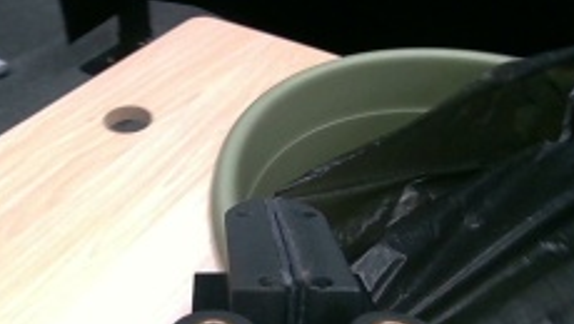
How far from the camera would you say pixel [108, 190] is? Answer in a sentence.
From the lens, pixel [108, 190] is about 0.47m away.
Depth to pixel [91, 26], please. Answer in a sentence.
Along the camera's viewing axis, pixel [91, 26] is 1.69m out.
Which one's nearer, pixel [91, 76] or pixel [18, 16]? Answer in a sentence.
For pixel [91, 76] versus pixel [18, 16], closer to the camera is pixel [91, 76].
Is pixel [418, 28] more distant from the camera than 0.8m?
Yes
